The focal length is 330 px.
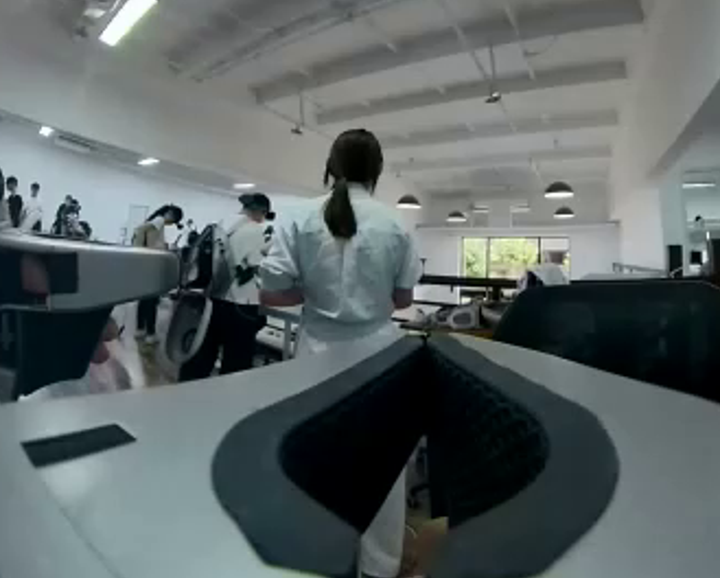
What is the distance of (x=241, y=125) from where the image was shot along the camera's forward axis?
14.802 feet

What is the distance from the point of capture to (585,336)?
420 mm

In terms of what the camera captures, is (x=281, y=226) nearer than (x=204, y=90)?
Yes

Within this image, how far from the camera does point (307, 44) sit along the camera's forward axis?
130.21 inches

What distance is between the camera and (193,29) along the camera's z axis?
9.594ft

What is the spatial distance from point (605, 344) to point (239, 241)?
2.210m

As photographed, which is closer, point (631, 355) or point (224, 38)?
point (631, 355)

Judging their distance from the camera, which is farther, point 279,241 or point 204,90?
point 204,90

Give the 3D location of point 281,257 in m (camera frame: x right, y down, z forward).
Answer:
(-0.224, -0.084, 0.963)

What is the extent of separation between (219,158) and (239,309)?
3.037m

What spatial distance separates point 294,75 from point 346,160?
165.26 inches

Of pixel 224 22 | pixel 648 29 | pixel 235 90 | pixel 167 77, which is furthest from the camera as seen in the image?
pixel 235 90

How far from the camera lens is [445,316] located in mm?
2161

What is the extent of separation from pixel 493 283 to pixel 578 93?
3166 mm

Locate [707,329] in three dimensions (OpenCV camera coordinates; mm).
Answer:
(417, 90, 295)

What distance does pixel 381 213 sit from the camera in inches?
39.09

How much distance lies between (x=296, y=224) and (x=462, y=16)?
317.8 cm

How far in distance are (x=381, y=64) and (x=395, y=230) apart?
135.07 inches

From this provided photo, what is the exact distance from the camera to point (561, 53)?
8.743 ft

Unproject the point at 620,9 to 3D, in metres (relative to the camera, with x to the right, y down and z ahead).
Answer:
(2.447, -2.490, 1.763)

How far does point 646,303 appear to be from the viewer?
37.1cm

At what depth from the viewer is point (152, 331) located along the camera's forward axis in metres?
3.551

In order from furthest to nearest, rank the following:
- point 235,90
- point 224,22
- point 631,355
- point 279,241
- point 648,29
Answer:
1. point 235,90
2. point 224,22
3. point 648,29
4. point 279,241
5. point 631,355
